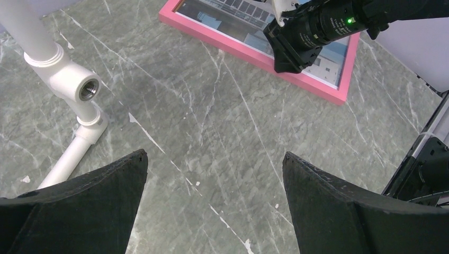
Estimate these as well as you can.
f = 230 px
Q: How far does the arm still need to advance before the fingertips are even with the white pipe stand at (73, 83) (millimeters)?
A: About 99 mm
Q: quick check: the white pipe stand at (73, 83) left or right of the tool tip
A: Left
